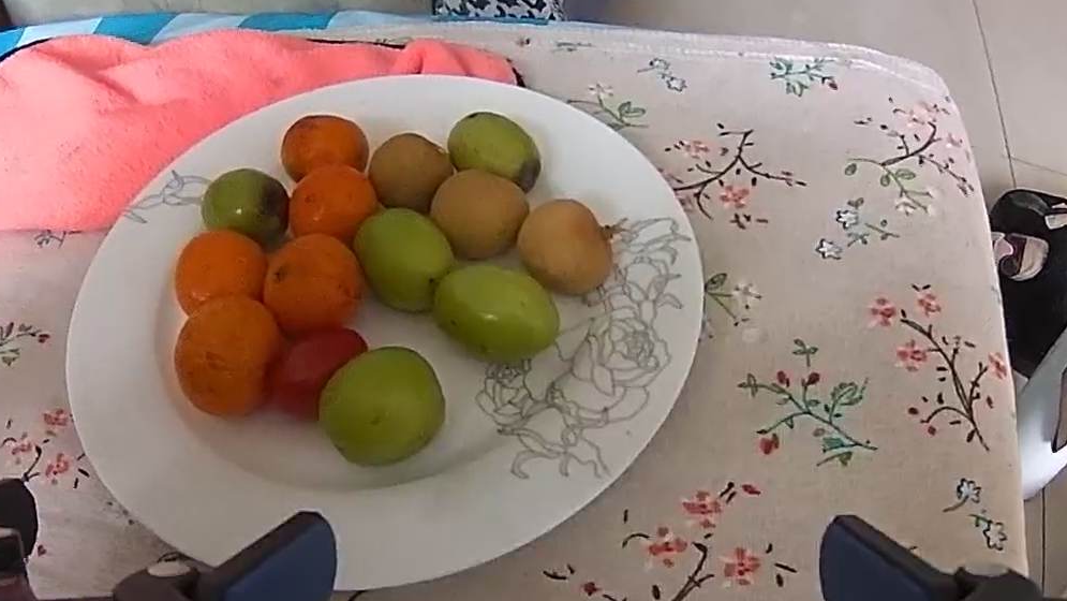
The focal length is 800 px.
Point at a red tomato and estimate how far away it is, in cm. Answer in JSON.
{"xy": [316, 356], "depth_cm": 21.3}
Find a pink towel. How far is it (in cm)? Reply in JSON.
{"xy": [60, 134], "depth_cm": 27.9}
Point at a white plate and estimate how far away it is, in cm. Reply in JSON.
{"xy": [536, 435], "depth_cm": 21.3}
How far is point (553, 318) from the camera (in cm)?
22.2
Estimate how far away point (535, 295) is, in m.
0.220
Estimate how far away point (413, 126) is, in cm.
29.2
